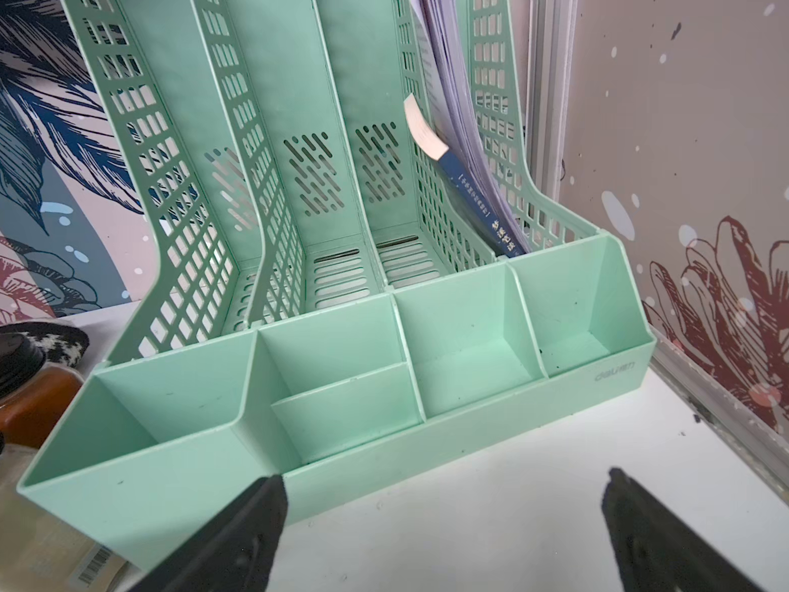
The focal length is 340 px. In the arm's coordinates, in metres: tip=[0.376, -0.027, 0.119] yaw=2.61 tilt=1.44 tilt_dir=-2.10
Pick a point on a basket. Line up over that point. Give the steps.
Basket: pixel (334, 350)
Where the gripper would land: below the picture
Offset right in the picture ≈ -0.072 m
Offset up in the picture ≈ 0.113 m
Picture right, in the arm's axes = (cos(yaw), sin(yaw)) = (cos(2.61), sin(2.61)) = (-0.862, 0.507)
Picture up, in the arm's axes = (-sin(yaw), cos(yaw)) = (-0.507, -0.862)
Move = offset right × picture right + offset up × picture up = -0.072 × (-0.862, 0.507) + 0.113 × (-0.507, -0.862) = (0.005, -0.134) m
New position = tip + move = (0.376, -0.027) + (0.005, -0.134) = (0.381, -0.161) m
Length of the move = √(0.005² + (-0.134)²) = 0.134 m
Lined up before moving (within 0.02 m)? 0.134 ≥ 0.02, so no
